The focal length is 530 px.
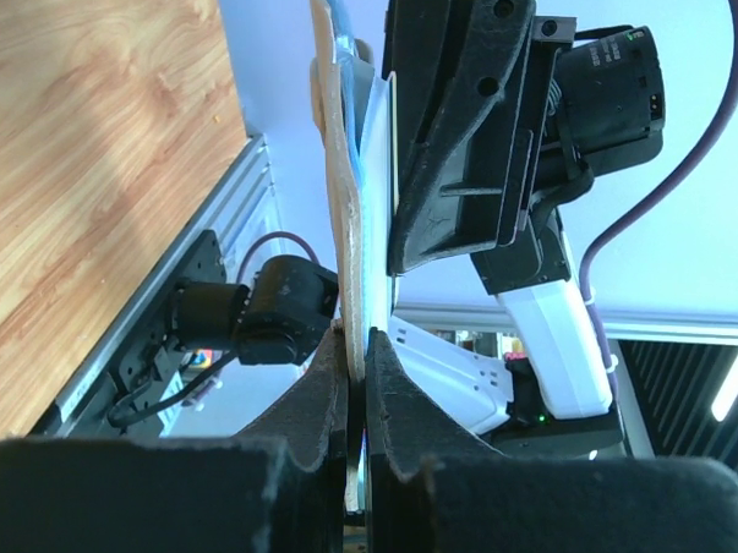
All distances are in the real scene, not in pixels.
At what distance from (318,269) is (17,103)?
25.0 centimetres

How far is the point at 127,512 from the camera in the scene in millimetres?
31

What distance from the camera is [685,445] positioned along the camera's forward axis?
394.1 cm

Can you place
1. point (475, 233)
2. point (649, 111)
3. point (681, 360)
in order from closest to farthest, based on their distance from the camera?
point (475, 233) → point (649, 111) → point (681, 360)

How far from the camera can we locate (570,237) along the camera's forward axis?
0.726 meters

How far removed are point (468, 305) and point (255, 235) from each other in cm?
33.7

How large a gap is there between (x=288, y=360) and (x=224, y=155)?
10.62 inches

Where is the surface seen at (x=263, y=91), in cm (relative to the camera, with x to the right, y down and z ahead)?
(-13.2, -23.2, 66.0)

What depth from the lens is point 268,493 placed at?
0.105 ft

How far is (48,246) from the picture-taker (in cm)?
33.1

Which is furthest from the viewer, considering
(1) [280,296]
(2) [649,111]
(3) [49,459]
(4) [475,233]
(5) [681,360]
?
(5) [681,360]

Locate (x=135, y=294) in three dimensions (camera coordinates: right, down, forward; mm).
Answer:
(-192, 15, 431)

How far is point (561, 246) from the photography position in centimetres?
34.1

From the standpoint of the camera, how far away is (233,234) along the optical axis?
61.5cm

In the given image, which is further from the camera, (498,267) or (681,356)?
(681,356)

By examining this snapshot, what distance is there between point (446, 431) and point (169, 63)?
0.478 metres

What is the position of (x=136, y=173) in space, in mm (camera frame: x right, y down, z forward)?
(-187, -83, 423)

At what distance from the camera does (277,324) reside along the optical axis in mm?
430

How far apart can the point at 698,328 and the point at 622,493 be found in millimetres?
878

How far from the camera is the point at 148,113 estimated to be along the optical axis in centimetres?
43.5

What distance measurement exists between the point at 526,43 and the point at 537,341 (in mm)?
256

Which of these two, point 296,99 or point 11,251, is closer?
point 11,251

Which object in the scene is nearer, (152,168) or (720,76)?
(152,168)
